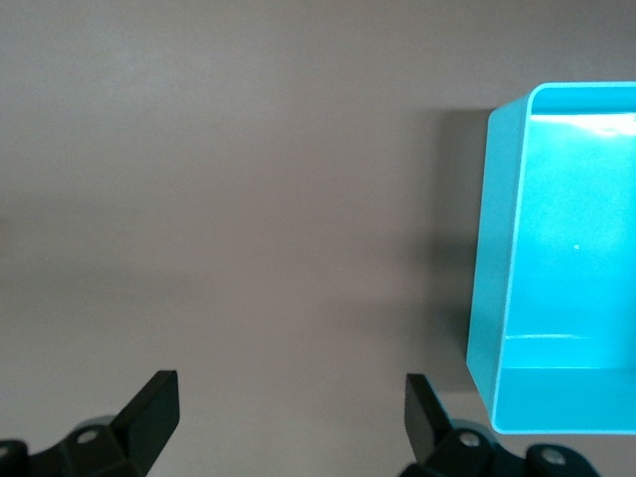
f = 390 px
**Question:** How far off is the bin at column 557, row 259 from point column 601, row 257? In millimetres, please.
**Answer:** 49 mm

**Question:** The bin at column 557, row 259 — depth? In millimetres, please.
**Answer:** 435 mm

**Question:** Quick one: depth of point column 601, row 257? In millimetres, please.
**Answer:** 432 mm

**Question:** How far away from the viewer does point column 577, row 431 sit? In millimetres, please.
**Answer:** 369 mm

